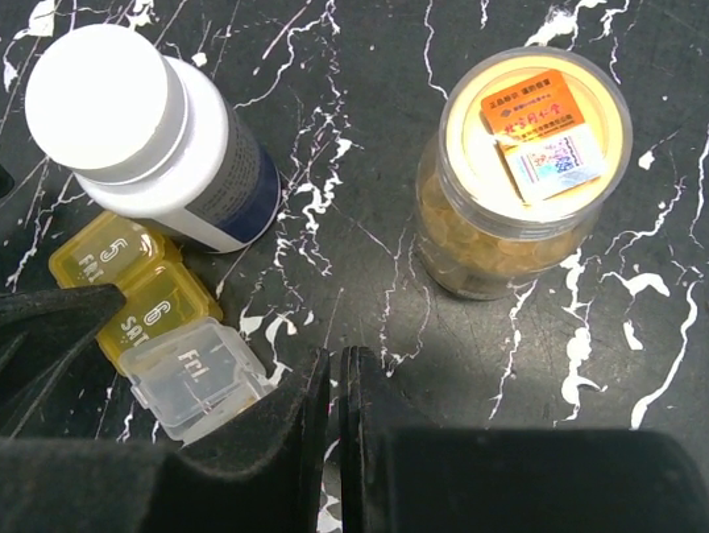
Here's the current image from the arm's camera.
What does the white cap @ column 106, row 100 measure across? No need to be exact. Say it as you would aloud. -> Four centimetres
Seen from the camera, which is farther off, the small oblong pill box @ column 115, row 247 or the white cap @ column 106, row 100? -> The small oblong pill box
